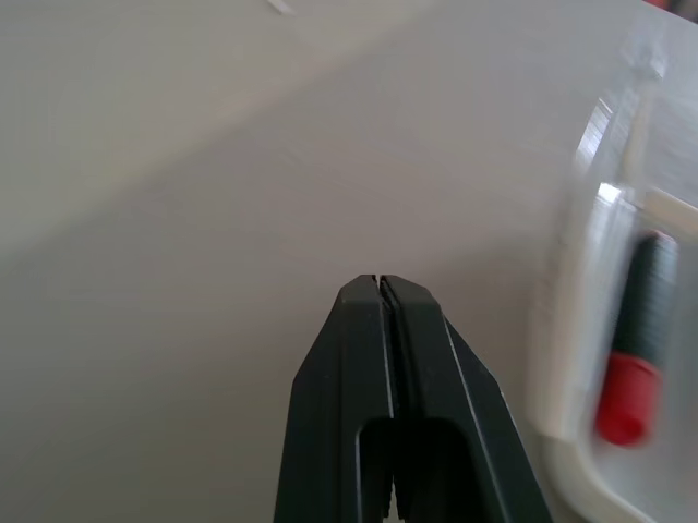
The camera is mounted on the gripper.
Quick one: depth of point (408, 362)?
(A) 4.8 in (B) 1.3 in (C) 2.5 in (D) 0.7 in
(C) 2.5 in

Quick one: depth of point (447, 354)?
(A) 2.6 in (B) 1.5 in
(A) 2.6 in

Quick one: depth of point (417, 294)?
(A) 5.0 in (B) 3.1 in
(B) 3.1 in

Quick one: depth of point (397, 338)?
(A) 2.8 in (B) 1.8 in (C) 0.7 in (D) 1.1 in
(A) 2.8 in

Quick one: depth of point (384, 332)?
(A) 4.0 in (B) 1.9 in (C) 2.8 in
(C) 2.8 in

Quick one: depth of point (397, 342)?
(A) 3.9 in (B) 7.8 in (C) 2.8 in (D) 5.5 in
(C) 2.8 in

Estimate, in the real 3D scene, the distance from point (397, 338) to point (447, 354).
0.3 in.

